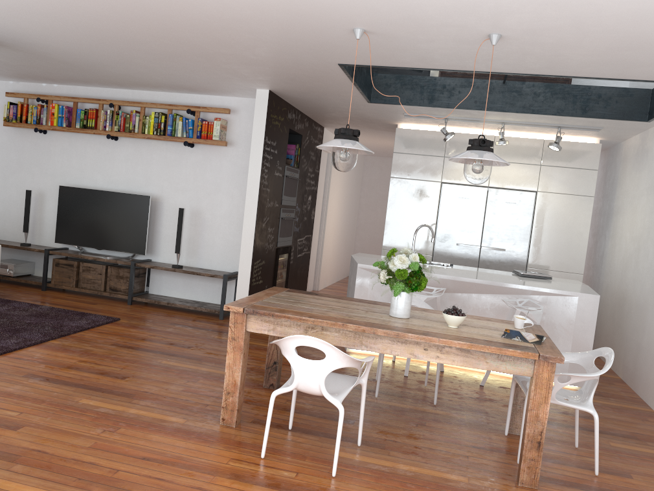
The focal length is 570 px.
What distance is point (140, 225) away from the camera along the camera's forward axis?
22.1 feet

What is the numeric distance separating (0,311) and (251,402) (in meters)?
3.15

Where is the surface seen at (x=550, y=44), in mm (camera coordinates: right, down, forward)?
(1367, -1228, 3507)

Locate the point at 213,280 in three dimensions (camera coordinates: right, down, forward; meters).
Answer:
(-1.34, 0.41, 6.77)

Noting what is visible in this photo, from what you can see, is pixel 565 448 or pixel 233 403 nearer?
pixel 233 403

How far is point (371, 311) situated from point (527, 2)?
6.49 ft

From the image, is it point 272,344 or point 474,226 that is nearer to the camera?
point 272,344

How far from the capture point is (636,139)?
621cm

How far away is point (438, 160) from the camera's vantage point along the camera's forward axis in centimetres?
707

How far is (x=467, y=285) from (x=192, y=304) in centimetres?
315

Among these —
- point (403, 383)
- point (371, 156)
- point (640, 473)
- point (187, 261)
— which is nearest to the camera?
point (640, 473)

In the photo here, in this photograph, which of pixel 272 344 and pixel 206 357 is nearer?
pixel 272 344

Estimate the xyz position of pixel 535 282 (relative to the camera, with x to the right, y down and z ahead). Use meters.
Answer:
(1.92, 0.34, 5.29)

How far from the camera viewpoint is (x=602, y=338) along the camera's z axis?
6.56 meters

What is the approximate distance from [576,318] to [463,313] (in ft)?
6.81

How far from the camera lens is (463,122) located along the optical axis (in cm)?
660

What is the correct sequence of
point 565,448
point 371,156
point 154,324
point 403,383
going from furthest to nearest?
point 371,156, point 154,324, point 403,383, point 565,448

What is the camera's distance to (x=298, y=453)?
3181 mm

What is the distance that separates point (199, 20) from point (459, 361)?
273 centimetres

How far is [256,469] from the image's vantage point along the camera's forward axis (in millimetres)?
2946

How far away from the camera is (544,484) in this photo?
10.3ft

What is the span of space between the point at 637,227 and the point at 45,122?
681cm

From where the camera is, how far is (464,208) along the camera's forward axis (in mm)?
7037
